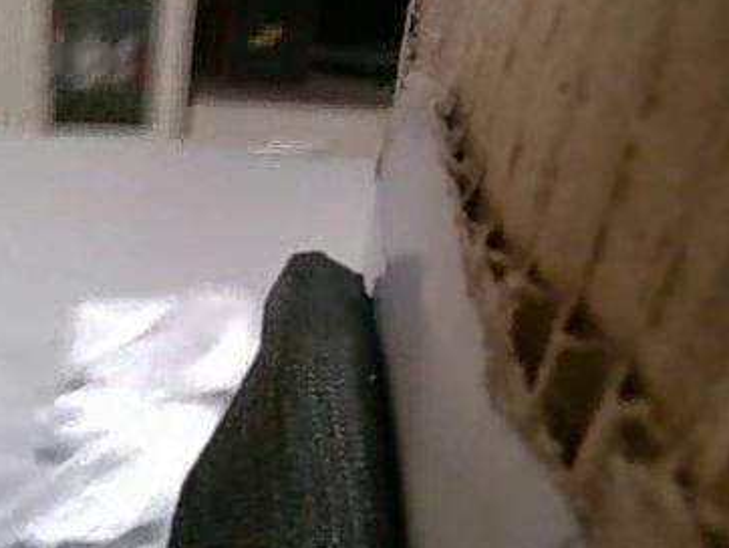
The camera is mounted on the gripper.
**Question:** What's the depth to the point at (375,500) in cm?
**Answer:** 6.5 cm.

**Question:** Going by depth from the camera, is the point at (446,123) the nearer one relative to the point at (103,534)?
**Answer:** Yes.

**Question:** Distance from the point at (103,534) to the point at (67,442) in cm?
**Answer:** It's about 4.6 cm.

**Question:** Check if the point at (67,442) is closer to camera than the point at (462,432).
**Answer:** No.

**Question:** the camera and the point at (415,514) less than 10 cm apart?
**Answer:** Yes.

